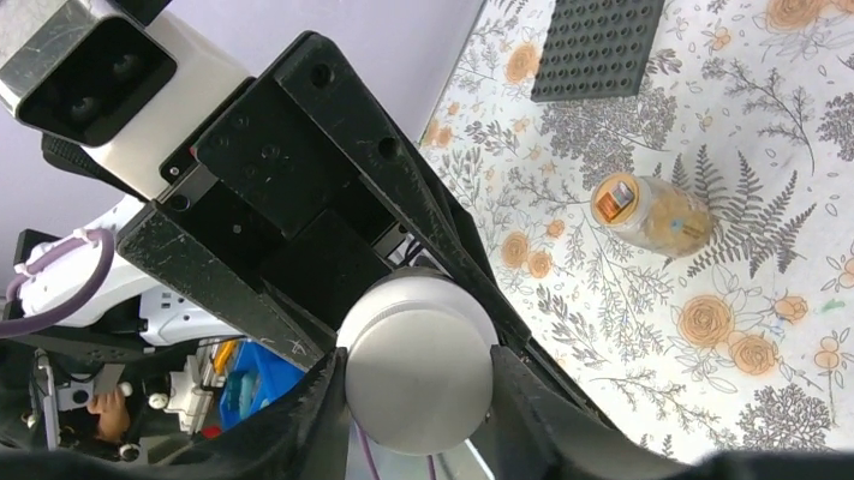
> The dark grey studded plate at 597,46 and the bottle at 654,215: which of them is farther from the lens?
My answer is the dark grey studded plate.
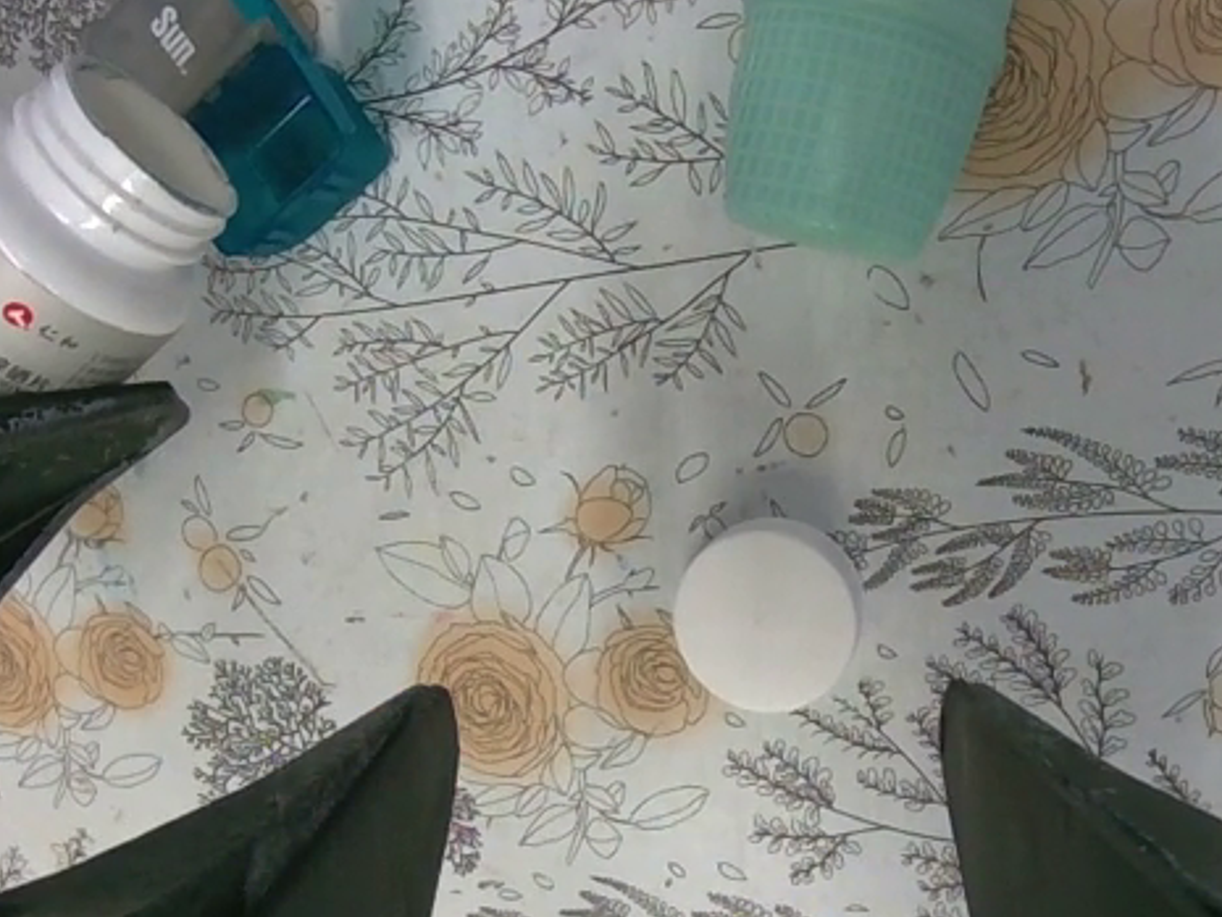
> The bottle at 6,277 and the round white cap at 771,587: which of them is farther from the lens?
My answer is the round white cap.
